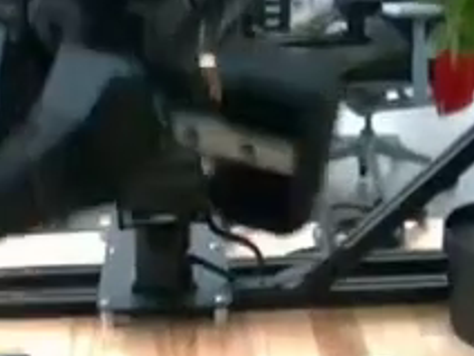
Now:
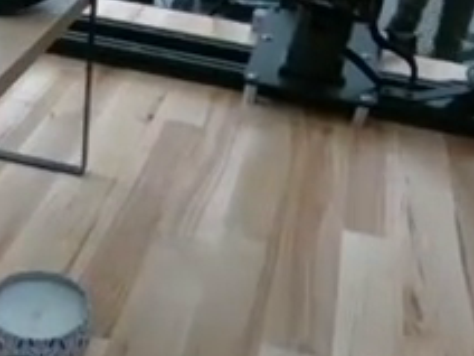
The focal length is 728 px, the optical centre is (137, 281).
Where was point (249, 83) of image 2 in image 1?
[104, 310]
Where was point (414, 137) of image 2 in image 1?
[278, 322]
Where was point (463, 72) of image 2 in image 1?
[310, 237]
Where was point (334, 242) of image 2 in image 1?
out of view
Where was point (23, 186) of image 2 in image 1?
out of view
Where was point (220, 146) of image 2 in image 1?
out of view
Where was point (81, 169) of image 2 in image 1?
out of view
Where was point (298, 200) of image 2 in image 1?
out of view
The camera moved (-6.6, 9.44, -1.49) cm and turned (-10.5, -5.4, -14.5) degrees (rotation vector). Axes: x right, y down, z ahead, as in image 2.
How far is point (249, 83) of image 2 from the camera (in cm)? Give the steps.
Match in image 1: (104, 310)
Lens distortion: small
Corrected for the turn = (104, 310) rotated by (10.5, 5.4, 14.5) degrees = (183, 177)
Disparity in y = 177 − 83 = 94 px
Pixels from centre = 177 − 281 = -104 px
Depth = (focal length × move down − pixels from centre × move ahead) / disparity = (728 × 9.44 − (-104) × (-1.49)) / 94 = (6872.32 − 154.96) / 94 = 6717.36 / 94 = 71.5 cm
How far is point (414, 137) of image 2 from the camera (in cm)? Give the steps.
Match in image 1: (278, 322)
Lens distortion: small
Corrected for the turn = (278, 322) rotated by (10.5, 5.4, 14.5) degrees = (352, 233)
Disparity in y = 233 − 137 = 96 px
Pixels from centre = 233 − 281 = -48 px
Depth = (focal length × move down − pixels from centre × move ahead) / disparity = (728 × 9.44 − (-48) × (-1.49)) / 96 = (6872.32 − 71.52) / 96 = 6800.8 / 96 = 70.8 cm
